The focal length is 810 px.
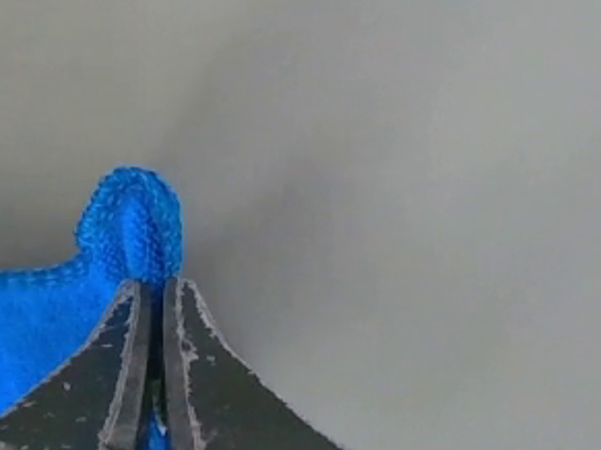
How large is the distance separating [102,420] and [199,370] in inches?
0.71

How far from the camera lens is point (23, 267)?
0.22 m

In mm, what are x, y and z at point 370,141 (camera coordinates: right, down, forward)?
(19, -23, 229)

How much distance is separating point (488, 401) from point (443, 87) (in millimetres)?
90

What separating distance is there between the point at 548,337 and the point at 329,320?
6.3cm

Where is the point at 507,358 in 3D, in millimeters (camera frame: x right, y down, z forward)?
(58, 38, 243)

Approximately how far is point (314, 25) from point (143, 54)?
0.05m

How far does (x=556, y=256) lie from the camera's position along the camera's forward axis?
0.793 ft

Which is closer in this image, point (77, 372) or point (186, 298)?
point (77, 372)

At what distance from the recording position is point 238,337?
0.754ft

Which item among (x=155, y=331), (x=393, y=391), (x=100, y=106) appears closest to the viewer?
(x=155, y=331)

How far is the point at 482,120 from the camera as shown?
234mm

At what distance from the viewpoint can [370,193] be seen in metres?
0.23

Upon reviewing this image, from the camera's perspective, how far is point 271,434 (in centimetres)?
8.1

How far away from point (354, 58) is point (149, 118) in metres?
0.06

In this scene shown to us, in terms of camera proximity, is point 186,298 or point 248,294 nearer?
point 186,298

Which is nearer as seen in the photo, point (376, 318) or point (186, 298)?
point (186, 298)

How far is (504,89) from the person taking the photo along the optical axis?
0.766 ft

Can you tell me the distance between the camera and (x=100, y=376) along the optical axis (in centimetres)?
9.6

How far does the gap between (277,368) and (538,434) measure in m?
0.08

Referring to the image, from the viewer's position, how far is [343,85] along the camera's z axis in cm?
22.6

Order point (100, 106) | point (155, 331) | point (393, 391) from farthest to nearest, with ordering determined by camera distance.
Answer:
point (393, 391)
point (100, 106)
point (155, 331)

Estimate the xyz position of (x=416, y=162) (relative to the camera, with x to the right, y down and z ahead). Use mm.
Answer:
(31, -18, 232)
